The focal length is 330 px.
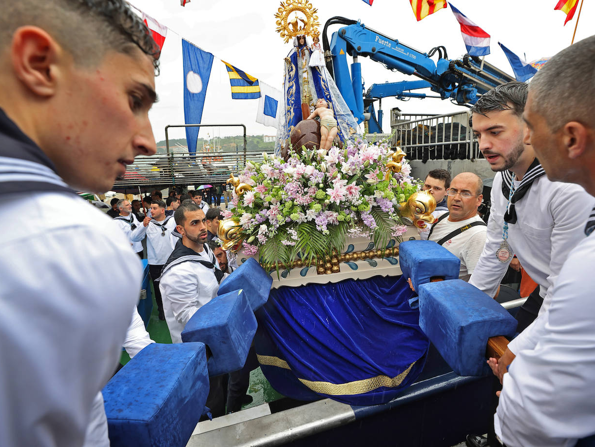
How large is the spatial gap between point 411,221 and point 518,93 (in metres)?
1.04

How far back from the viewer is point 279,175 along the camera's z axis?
233 cm

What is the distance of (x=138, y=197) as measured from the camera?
674 inches

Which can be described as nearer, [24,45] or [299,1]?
[24,45]

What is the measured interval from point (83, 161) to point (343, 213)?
176 cm

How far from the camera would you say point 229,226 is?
229 cm

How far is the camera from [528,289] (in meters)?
2.92

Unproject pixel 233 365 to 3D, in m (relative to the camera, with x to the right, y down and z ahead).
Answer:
(-0.32, 0.69, 1.61)

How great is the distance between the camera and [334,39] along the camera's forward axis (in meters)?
8.75

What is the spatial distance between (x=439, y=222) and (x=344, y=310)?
165cm

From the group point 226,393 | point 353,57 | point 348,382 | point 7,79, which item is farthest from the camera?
point 353,57

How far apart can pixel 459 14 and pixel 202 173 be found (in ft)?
26.1

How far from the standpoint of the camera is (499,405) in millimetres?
1049

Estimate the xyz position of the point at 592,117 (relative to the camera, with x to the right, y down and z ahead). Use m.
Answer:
(0.79, -0.28, 0.90)

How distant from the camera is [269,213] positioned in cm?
222

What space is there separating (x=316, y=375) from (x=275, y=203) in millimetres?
1127

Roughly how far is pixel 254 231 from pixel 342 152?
34.9 inches

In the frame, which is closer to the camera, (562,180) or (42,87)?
(42,87)

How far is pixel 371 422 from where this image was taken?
6.60 feet

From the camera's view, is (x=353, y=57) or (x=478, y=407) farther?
(x=353, y=57)

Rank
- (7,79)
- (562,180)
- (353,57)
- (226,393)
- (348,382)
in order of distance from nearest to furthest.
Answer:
(7,79), (562,180), (348,382), (226,393), (353,57)

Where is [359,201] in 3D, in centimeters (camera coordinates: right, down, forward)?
(43, -15, 227)

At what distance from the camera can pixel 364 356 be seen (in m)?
2.03
